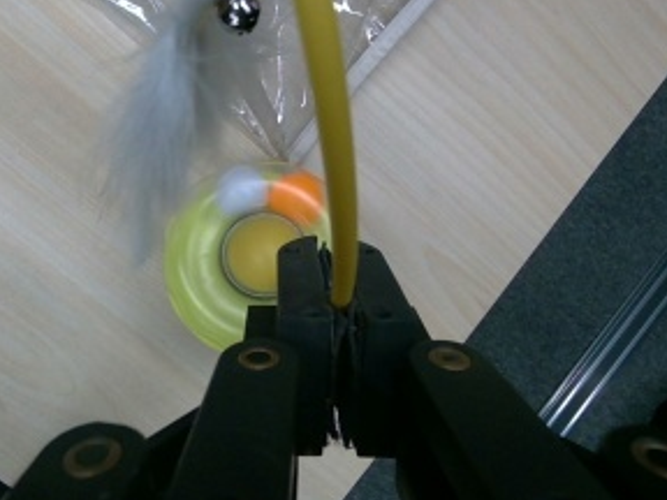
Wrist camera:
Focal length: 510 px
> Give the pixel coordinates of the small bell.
(239, 10)
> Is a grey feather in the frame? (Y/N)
Y
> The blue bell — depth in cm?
This image doesn't seem to have a blue bell in it.
